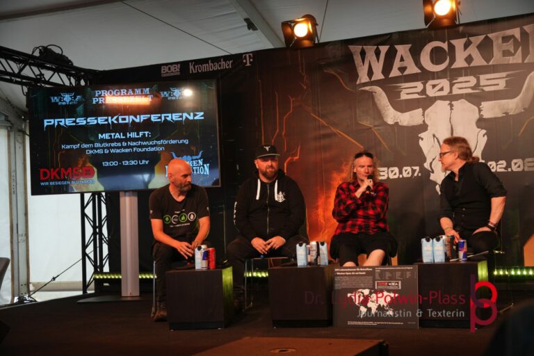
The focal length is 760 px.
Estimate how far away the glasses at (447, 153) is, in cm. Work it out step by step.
Edges: (439, 157), (454, 150)
Actual size: about 12.0 cm
Size in the image = sqrt((454 - 439)^2 + (157 - 150)^2) = 17 px
Distance from the camera = focal length * actual size / size in the image = 760 * 12.0 / 17 = 536.5 cm
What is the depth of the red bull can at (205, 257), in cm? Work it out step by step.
Edges: (205, 248), (204, 269)
Actual size: about 14.2 cm
Size in the image = sqrt((205 - 204)^2 + (269 - 248)^2) = 21 px
Distance from the camera = focal length * actual size / size in the image = 760 * 14.2 / 21 = 513.9 cm
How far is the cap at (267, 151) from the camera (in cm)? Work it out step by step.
Edges: (255, 156), (279, 154)
Actual size: about 19.5 cm
Size in the image = sqrt((279 - 255)^2 + (156 - 154)^2) = 24 px
Distance from the camera = focal length * actual size / size in the image = 760 * 19.5 / 24 = 617.5 cm
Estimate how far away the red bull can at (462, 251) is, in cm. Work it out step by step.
Edges: (461, 239), (462, 261)
Actual size: about 13.9 cm
Size in the image = sqrt((462 - 461)^2 + (261 - 239)^2) = 22 px
Distance from the camera = focal length * actual size / size in the image = 760 * 13.9 / 22 = 480.2 cm
